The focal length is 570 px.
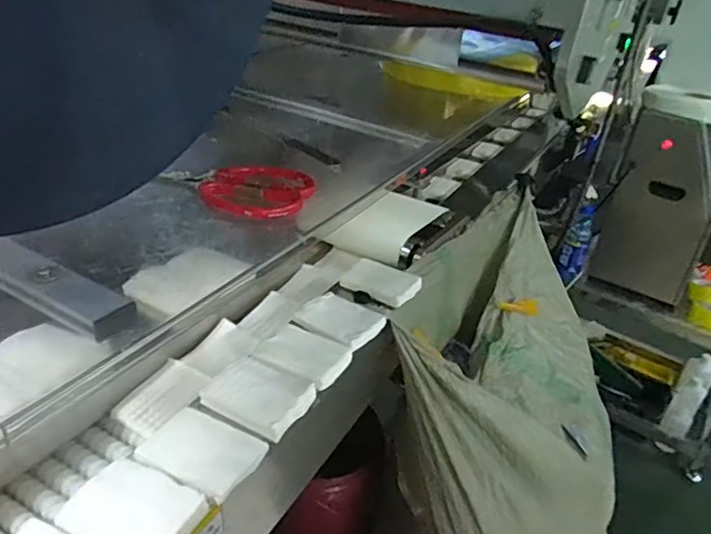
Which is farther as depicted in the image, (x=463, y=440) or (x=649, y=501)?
(x=649, y=501)

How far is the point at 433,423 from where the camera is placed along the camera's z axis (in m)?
0.855

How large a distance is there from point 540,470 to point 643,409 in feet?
3.505

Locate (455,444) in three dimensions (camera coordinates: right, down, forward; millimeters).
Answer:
(155, 275, 880)

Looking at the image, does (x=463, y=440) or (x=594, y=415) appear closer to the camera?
(x=463, y=440)

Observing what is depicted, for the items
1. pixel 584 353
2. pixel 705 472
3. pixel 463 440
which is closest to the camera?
pixel 463 440

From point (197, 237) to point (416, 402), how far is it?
20.17 inches

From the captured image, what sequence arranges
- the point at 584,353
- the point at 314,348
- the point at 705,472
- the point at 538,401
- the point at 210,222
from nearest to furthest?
1. the point at 210,222
2. the point at 314,348
3. the point at 538,401
4. the point at 584,353
5. the point at 705,472

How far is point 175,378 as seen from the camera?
67.8 cm

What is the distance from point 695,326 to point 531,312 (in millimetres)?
652

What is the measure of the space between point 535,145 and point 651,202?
0.415 metres

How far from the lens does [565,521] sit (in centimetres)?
110.8

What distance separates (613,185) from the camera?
1.535 m

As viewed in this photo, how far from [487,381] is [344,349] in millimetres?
528

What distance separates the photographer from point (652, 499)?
1.803 metres

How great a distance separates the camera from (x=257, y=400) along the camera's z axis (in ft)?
1.875

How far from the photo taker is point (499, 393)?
3.659 ft

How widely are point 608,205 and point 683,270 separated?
0.845 ft

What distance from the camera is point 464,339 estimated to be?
124.3 cm

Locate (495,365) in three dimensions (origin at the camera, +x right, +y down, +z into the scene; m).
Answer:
(0.282, 0.199, 1.145)

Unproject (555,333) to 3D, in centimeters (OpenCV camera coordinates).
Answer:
(43.2, 14.4, 122.7)

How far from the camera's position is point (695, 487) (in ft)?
5.650
